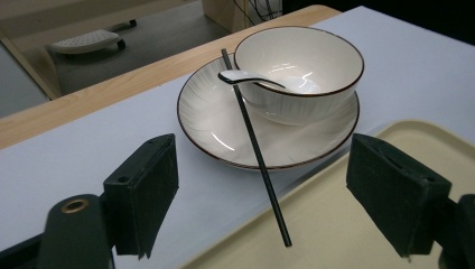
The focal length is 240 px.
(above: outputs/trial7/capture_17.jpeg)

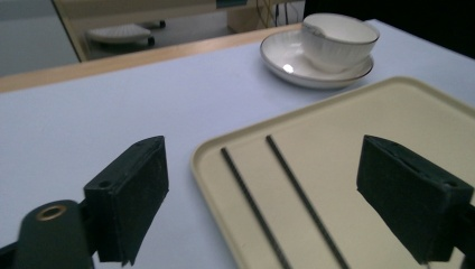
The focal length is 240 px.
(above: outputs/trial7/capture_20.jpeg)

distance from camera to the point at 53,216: 0.060 m
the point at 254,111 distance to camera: 0.329 m
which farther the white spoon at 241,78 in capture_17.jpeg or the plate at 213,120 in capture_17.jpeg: The plate
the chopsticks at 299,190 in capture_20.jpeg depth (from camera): 0.239 m
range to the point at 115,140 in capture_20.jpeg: 0.280 m
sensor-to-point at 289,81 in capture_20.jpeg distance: 0.382 m
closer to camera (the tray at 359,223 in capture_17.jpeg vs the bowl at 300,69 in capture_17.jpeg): The tray
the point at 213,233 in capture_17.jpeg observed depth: 0.189 m
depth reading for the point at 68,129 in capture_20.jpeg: 0.292 m
